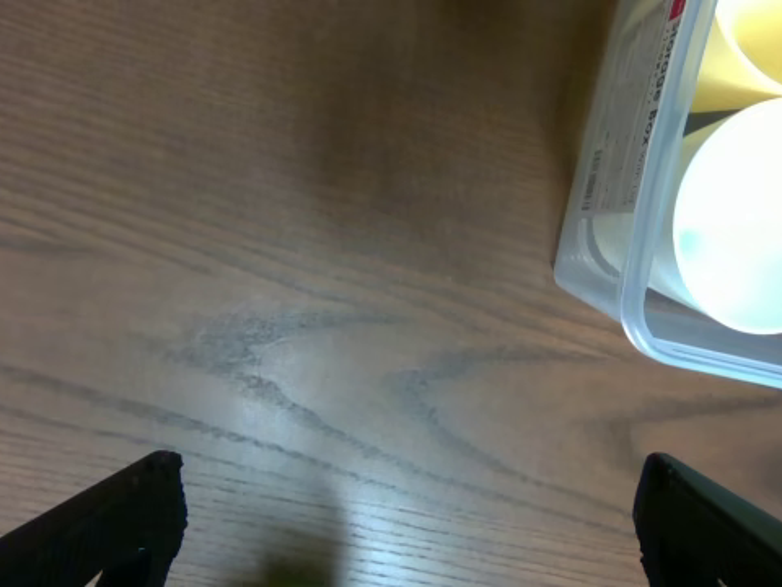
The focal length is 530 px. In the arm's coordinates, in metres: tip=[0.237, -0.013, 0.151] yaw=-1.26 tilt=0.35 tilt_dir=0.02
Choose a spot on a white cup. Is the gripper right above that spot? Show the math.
White cup: at (774, 222)
Going straight down, the gripper lands at: (367, 327)
Gap right in the picture ≈ 0.140 m
Gap up in the picture ≈ 0.050 m
Picture right, in the arm's axes = (cos(yaw), sin(yaw)) = (cos(-1.26), sin(-1.26)) = (0.306, -0.952)
Picture up, in the arm's axes = (-sin(yaw), cos(yaw)) = (0.952, 0.306)
Move = gap right · picture right + gap up · picture up = 0.140 · (0.306, -0.952) + 0.050 · (0.952, 0.306) = (0.090, -0.118) m
Target = tip + move = (0.237, -0.013) + (0.090, -0.118) = (0.327, -0.131) m
Length of the move = √(0.090² + (-0.118)²) = 0.148 m
Lined up (within 0.02 m)? 0.148 ≥ 0.02, so no
